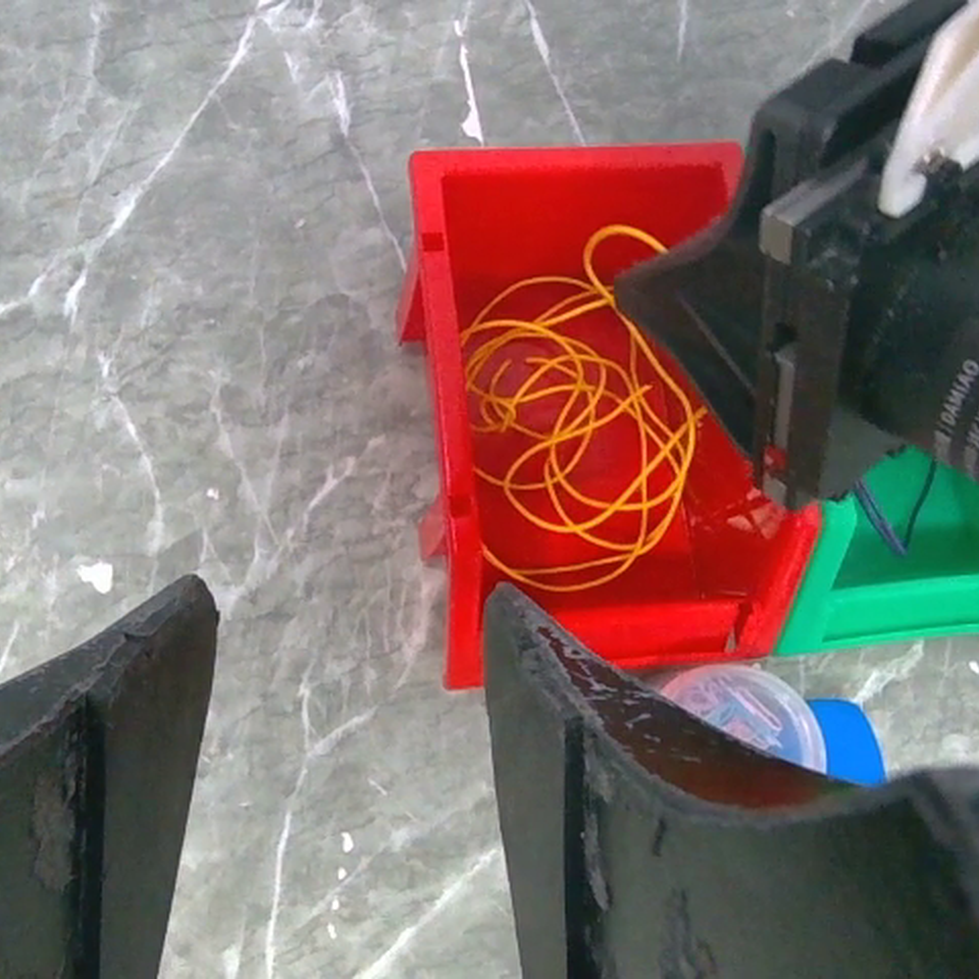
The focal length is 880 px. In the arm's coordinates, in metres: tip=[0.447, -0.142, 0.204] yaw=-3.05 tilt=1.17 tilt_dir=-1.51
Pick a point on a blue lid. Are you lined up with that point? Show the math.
Blue lid: at (851, 739)
Going straight down, the gripper lands at: (322, 679)
Gap right in the picture ~ 0.195 m
Gap up in the picture ~ -0.020 m
Picture right, in the arm's axes = (cos(yaw), sin(yaw)) = (cos(-3.05), sin(-3.05)) = (-0.996, -0.091)
Picture up, in the arm's axes = (-sin(yaw), cos(yaw)) = (0.091, -0.996)
Move = gap right * picture right + gap up * picture up = 0.195 * (-0.996, -0.091) + (-0.020) * (0.091, -0.996) = (-0.196, 0.002) m
Goal = tip + move = (0.447, -0.142) + (-0.196, 0.002) = (0.251, -0.140) m
Distance to move = sqrt((-0.196)**2 + 0.002**2) = 0.196 m
Lined up (within 0.02 m)? 0.196 >= 0.02, so no
